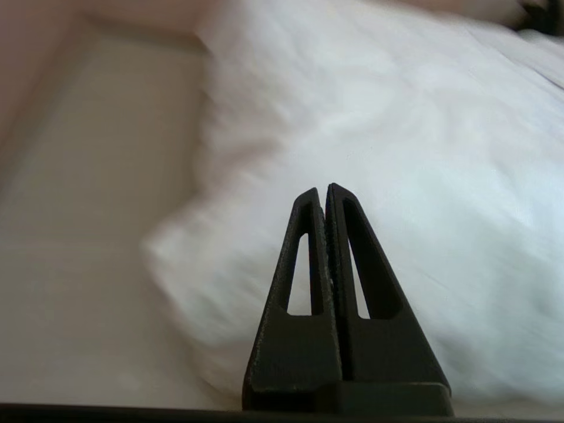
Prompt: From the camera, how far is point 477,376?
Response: 64.1 centimetres

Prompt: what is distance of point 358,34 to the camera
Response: 123.7 centimetres

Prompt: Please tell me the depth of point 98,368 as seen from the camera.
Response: 83.6 centimetres

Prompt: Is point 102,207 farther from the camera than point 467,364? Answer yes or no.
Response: yes

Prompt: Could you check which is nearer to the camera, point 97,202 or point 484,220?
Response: point 484,220

